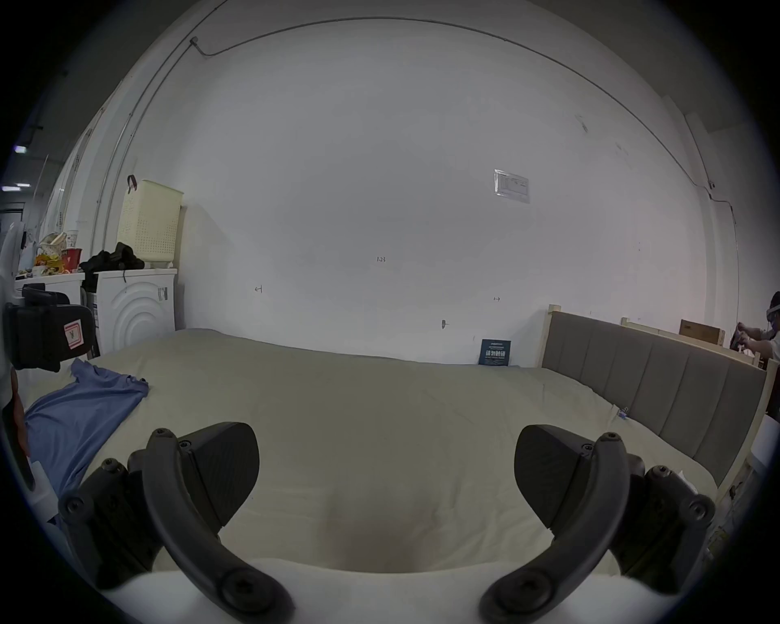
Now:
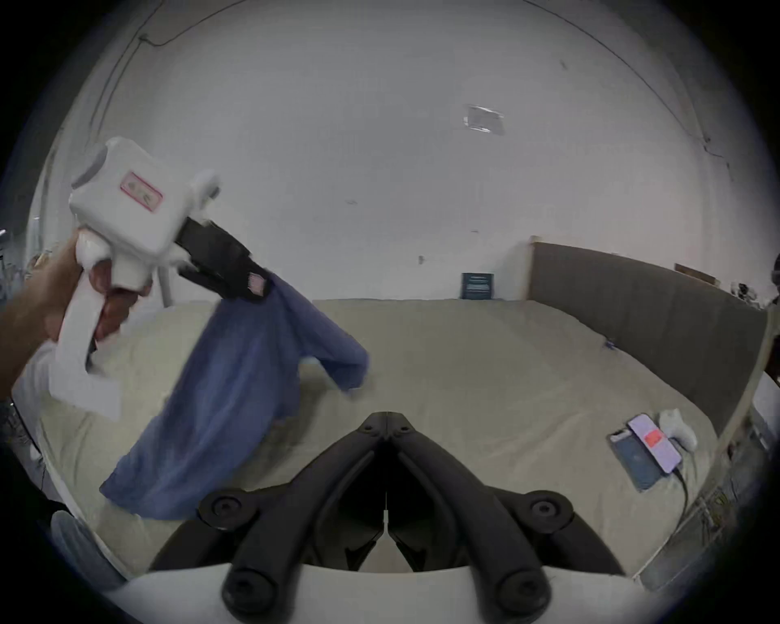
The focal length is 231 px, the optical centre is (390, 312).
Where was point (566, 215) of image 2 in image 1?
[582, 283]
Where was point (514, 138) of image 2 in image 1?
[539, 207]
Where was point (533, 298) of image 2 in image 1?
[547, 366]
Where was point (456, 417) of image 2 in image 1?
[490, 490]
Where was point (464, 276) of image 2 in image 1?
[484, 342]
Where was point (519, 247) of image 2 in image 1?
[538, 315]
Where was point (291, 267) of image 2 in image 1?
[313, 316]
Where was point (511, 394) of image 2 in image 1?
hidden
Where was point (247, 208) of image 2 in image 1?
[275, 248]
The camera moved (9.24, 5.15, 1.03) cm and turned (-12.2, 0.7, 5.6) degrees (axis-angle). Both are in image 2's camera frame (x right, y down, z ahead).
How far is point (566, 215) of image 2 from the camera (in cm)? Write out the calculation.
In image 1: (582, 283)
Lens distortion: too large to triangulate
Estimated depth: about 102.3 cm
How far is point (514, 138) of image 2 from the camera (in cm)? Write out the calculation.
In image 1: (539, 207)
Lens distortion: too large to triangulate
Estimated depth: about 89.2 cm
